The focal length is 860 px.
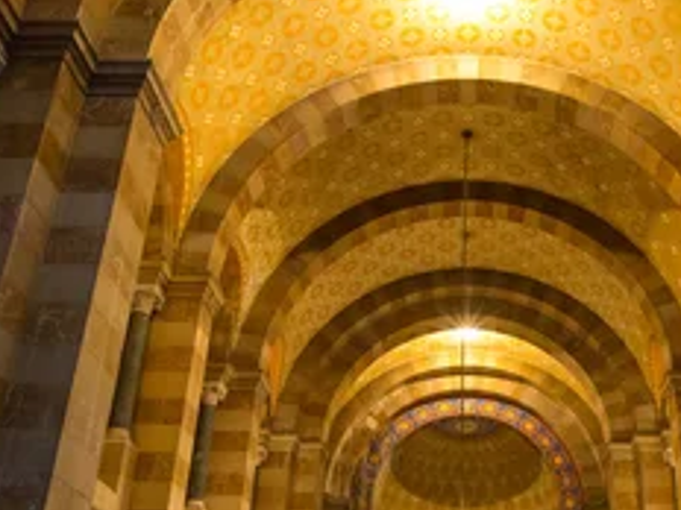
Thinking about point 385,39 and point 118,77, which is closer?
point 118,77

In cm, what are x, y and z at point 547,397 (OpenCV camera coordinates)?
(526, 360, 2098)

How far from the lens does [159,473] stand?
10.8 meters

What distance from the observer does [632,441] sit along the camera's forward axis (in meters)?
15.8

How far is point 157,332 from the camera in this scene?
11.6 meters

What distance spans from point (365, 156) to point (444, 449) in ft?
46.4

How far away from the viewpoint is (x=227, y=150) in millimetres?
12081

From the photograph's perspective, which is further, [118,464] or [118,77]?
[118,464]

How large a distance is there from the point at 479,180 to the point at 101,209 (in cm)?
881

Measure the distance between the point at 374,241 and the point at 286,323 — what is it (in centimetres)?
227

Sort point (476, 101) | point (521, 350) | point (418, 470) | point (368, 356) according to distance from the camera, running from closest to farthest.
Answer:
1. point (476, 101)
2. point (368, 356)
3. point (521, 350)
4. point (418, 470)

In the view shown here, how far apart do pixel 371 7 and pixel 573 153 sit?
422 cm

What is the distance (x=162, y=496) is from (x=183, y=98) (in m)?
4.96

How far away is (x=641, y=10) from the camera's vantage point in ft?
34.9

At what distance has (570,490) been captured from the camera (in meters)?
20.1

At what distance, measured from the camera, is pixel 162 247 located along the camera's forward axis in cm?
1156

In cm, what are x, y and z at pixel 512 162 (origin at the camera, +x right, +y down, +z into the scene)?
(294, -155, 1448)

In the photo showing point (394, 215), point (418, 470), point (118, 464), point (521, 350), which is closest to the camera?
point (118, 464)

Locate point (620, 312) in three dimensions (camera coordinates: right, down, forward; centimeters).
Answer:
(549, 111, 1614)

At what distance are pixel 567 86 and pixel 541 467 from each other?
15420mm

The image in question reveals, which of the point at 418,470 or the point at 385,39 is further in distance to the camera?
the point at 418,470

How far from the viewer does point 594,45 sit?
1143 cm

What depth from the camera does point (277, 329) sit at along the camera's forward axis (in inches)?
601
